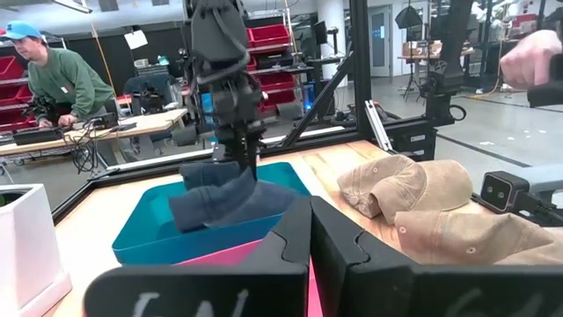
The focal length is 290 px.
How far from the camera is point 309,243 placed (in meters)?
0.070

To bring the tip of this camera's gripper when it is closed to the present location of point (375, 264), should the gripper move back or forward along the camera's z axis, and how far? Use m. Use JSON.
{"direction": "back", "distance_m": 0.051}

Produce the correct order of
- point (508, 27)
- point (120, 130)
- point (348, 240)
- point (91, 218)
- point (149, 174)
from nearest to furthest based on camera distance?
point (348, 240) → point (91, 218) → point (149, 174) → point (120, 130) → point (508, 27)

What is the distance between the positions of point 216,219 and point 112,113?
209.4 centimetres

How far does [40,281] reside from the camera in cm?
32.9

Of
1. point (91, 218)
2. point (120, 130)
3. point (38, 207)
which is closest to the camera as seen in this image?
point (38, 207)

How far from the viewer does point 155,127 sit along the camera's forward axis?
188.3 cm

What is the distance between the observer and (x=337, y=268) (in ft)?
0.223

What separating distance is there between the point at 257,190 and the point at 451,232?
0.234 m

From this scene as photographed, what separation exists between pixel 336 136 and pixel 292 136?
0.127 meters

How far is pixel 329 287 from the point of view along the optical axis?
7.5 centimetres

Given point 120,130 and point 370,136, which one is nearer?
point 370,136

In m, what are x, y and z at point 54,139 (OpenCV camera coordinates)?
(-1.503, -0.142, 1.843)

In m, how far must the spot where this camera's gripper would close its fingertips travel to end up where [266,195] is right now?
0.282

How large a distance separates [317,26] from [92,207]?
3.786 m

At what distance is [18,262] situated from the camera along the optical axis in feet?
1.002

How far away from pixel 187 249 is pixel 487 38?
4440 millimetres

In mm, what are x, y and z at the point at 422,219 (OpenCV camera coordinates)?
(155, 65, 316)

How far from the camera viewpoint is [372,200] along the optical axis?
412 mm

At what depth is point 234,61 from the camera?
0.310m

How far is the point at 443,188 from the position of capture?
40.5 centimetres

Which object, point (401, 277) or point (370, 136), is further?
point (370, 136)

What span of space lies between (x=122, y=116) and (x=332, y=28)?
281.3 centimetres

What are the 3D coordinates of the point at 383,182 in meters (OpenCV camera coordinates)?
(0.144, 0.031, 0.409)

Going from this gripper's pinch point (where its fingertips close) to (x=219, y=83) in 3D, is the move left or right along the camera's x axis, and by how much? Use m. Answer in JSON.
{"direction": "left", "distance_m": 0.083}

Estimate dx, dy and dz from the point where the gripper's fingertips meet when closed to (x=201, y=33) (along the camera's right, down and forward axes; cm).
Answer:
(-9.6, -15.2, 18.7)
